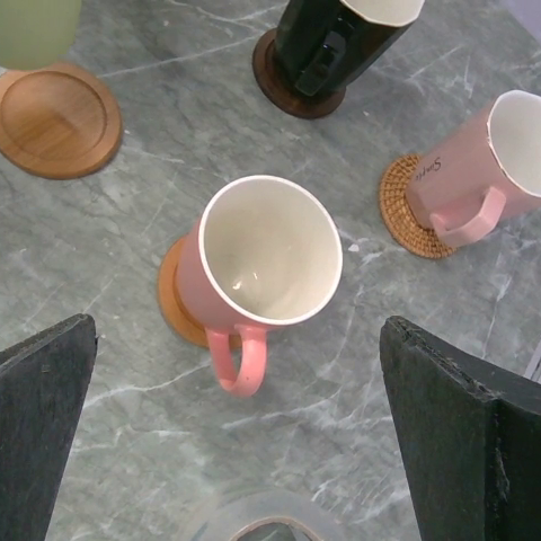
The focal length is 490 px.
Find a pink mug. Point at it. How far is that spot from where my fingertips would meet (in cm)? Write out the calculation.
Where the fingertips would meet: pixel (236, 330), depth ~ 14.9 cm
Pink mug: pixel (500, 168), depth ~ 32.0 cm
Forward = object depth - fingertip depth = 32.0 - 14.9 = 17.1 cm
Right of the fingertips ~ 16.7 cm
Down from the fingertips ~ -8.4 cm
Distance = sqrt(forward**2 + right**2 + down**2) = sqrt(17.1**2 + 16.7**2 + (-8.4)**2) = 25.3 cm
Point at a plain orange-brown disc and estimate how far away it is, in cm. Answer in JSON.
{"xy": [52, 112], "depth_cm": 34.2}
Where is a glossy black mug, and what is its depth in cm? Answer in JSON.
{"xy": [335, 33], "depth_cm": 32.8}
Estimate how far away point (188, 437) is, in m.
0.32
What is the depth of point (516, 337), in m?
0.45
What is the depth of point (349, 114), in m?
0.44
